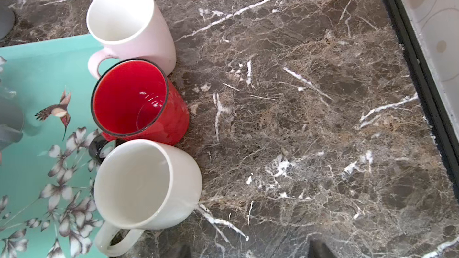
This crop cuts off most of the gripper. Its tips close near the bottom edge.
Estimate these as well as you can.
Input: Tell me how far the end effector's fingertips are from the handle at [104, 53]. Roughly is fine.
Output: 271mm
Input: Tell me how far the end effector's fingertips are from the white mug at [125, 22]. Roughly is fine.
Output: 313mm
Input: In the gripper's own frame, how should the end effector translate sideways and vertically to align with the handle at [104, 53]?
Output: left by 173mm / up by 48mm
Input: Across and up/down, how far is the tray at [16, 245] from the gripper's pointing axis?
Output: left by 307mm / down by 165mm
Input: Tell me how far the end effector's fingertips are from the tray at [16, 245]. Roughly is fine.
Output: 371mm
